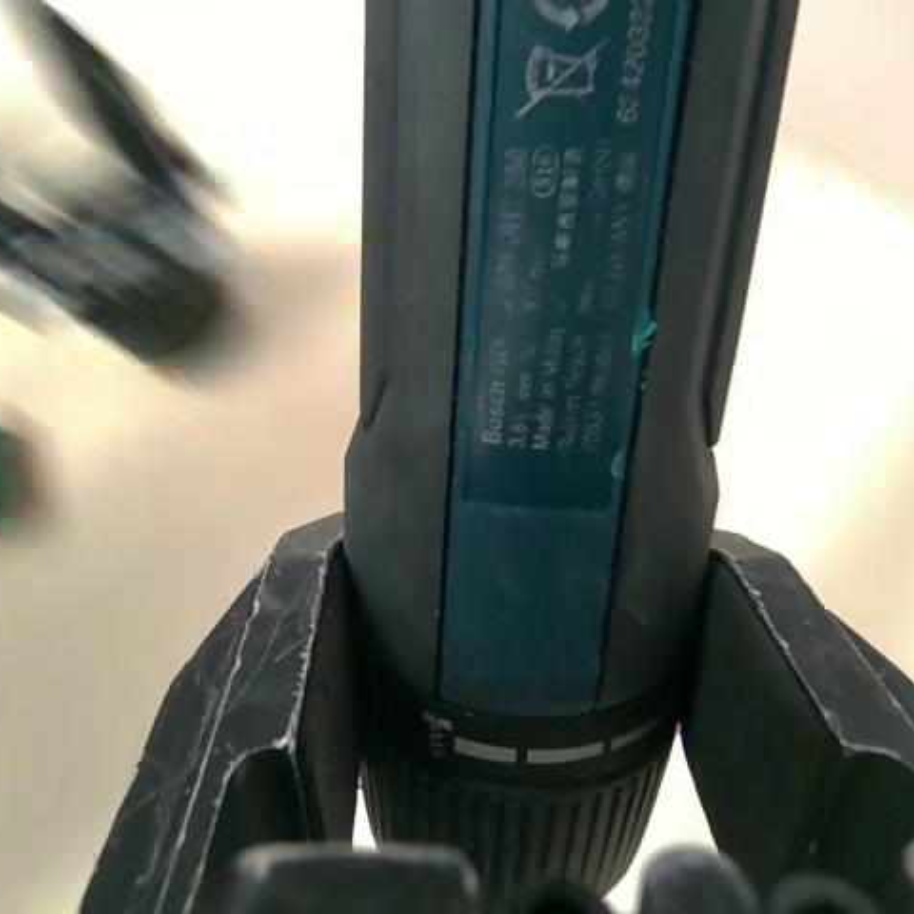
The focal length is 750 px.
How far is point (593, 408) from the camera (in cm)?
6.2
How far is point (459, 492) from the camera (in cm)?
6.5
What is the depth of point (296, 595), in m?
0.070
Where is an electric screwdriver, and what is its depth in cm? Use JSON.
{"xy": [570, 151], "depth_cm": 5.8}
